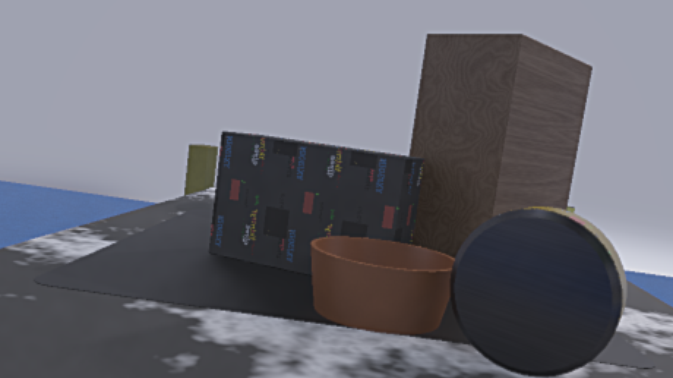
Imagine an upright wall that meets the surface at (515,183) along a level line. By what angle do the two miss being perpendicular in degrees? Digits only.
90
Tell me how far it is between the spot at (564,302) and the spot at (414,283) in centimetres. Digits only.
8.2
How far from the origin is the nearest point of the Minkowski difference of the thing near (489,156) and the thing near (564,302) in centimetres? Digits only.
10.6
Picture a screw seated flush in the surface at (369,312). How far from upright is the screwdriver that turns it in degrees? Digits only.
79
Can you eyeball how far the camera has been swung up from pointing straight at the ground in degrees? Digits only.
85
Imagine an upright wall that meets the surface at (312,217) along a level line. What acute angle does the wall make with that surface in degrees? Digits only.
0
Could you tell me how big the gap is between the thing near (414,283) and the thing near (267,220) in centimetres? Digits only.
1.1
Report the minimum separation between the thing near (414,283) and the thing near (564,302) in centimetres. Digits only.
0.9
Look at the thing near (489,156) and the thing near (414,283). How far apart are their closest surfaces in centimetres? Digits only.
5.8
